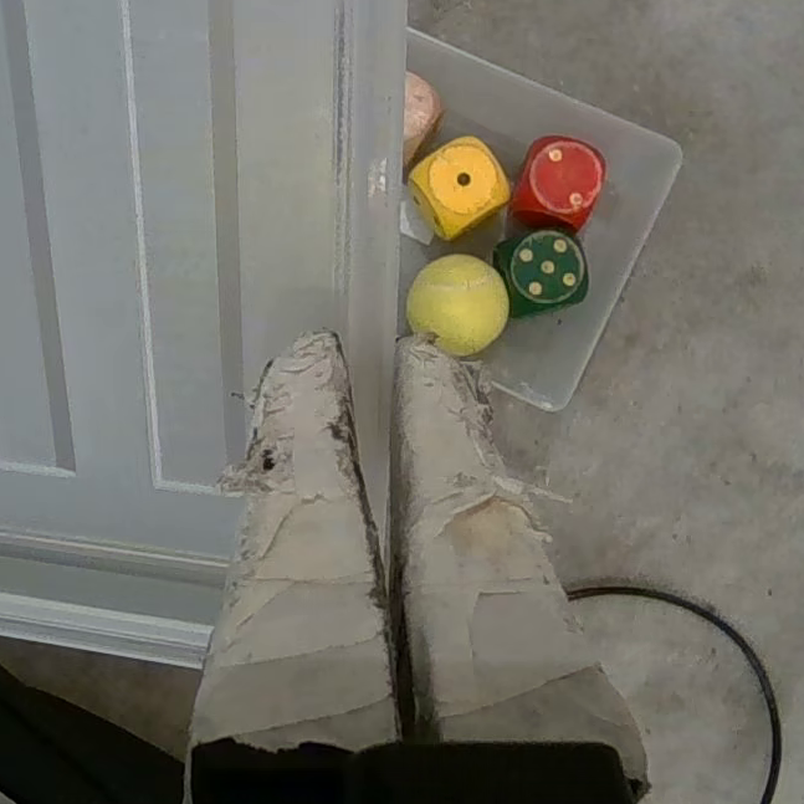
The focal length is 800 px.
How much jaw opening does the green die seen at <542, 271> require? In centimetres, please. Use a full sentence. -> The green die seen at <542, 271> has a width of 5 centimetres.
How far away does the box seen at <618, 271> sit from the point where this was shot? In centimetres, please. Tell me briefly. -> The depth of the box seen at <618, 271> is 48 centimetres.
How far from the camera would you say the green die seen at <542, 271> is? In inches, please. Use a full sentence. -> Relative to the camera, the green die seen at <542, 271> sits at a depth of 20 inches.
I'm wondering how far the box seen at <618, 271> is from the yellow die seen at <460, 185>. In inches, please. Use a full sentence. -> Going straight from the yellow die seen at <460, 185> to the box seen at <618, 271> covers 4 inches.
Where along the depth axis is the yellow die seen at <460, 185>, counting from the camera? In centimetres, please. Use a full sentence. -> The yellow die seen at <460, 185> has a depth from the camera of 50 centimetres.
